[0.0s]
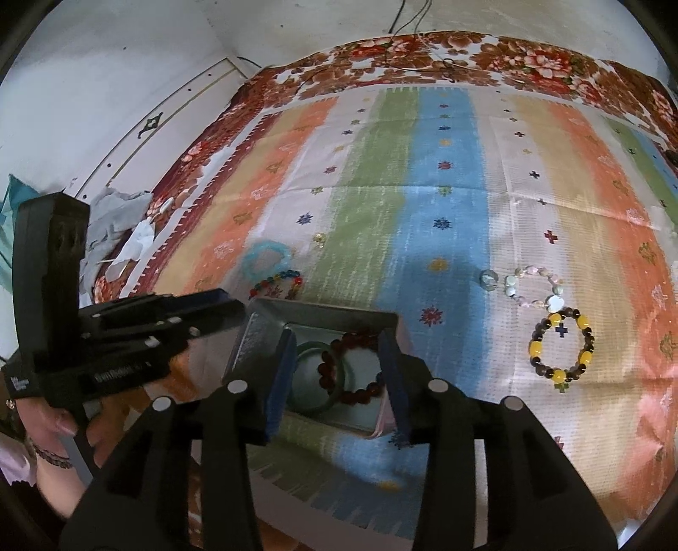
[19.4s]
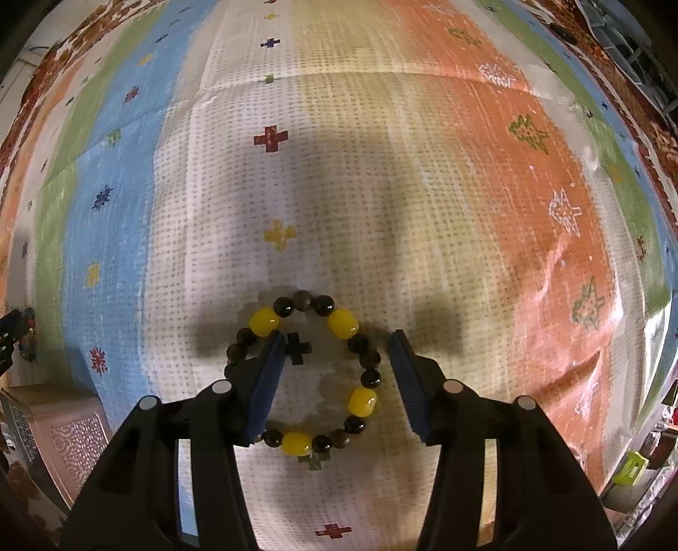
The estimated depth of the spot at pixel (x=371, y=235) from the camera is 12.9cm.
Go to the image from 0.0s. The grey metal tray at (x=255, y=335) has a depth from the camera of 24.3cm.
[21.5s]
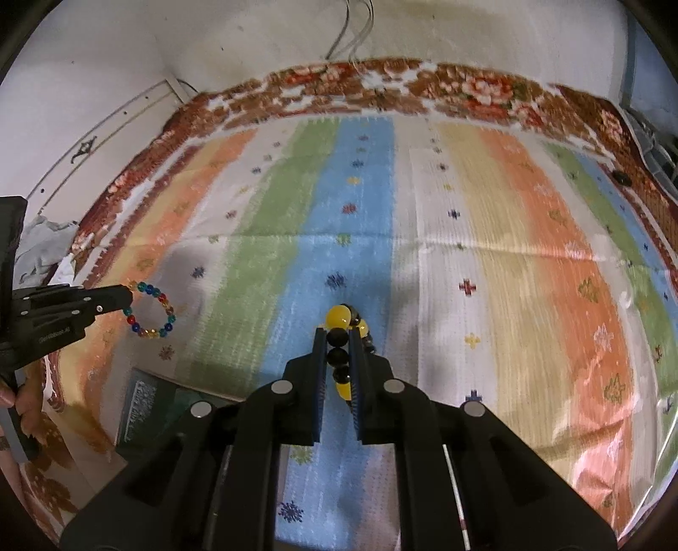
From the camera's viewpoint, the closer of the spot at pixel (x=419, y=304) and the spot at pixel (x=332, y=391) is the spot at pixel (x=332, y=391).
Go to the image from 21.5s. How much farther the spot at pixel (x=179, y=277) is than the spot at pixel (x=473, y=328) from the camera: 9.3cm.
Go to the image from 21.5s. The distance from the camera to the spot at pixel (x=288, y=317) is 27.0cm.
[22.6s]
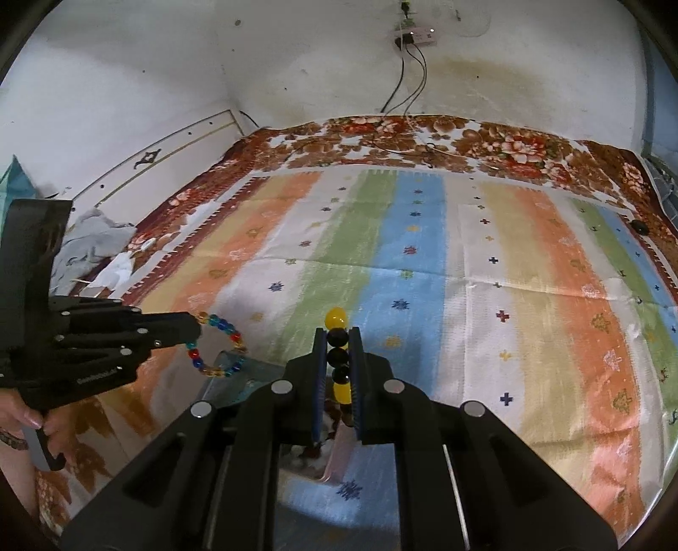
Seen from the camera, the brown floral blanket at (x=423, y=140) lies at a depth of 84.9cm.
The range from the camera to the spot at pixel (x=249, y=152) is 102.7cm.
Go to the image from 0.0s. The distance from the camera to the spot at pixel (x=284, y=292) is 32.5cm.
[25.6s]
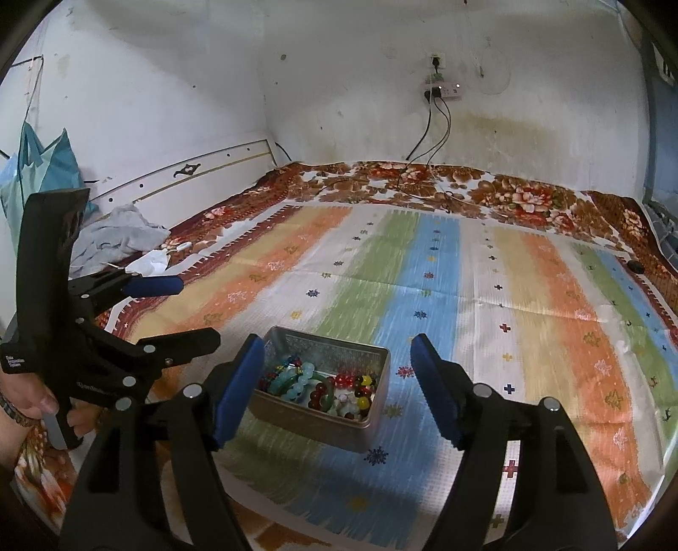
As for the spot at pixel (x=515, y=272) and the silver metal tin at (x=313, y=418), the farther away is the spot at pixel (x=515, y=272).
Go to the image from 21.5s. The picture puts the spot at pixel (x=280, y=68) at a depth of 84.8cm.
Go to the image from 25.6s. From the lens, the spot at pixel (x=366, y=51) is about 93.0cm away.
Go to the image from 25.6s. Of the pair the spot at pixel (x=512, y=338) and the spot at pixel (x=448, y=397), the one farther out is the spot at pixel (x=512, y=338).
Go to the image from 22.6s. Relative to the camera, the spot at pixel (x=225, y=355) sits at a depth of 24.5cm.
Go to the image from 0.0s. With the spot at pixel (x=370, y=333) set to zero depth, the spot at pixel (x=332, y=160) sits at 19.9cm.
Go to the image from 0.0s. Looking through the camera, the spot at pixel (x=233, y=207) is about 46.5cm away.
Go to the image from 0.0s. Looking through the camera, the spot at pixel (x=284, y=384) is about 9.0cm away.
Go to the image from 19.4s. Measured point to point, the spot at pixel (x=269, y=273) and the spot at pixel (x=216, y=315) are 3.6cm apart.
